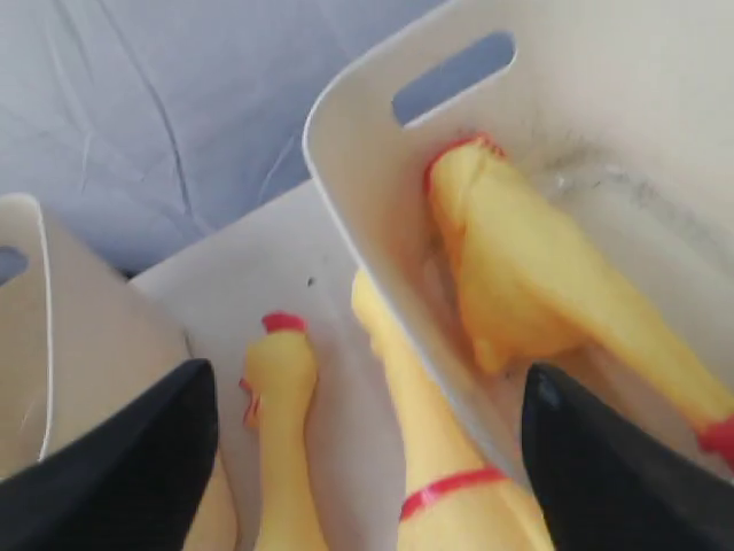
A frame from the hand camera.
Of point (x=345, y=48) and point (x=39, y=299), the camera is closer to point (x=39, y=299).
Of point (x=587, y=247) and point (x=438, y=297), the camera is closer to point (x=587, y=247).
Of point (x=264, y=406) and point (x=39, y=521), the camera is closer to point (x=39, y=521).
Point (x=157, y=146) has a depth from the camera of 0.56 m.
In the real scene, point (x=39, y=299) and point (x=345, y=48) are separated by 0.34 m, point to point.
The vector from point (x=157, y=146) to point (x=587, y=247) has a length of 0.44 m.
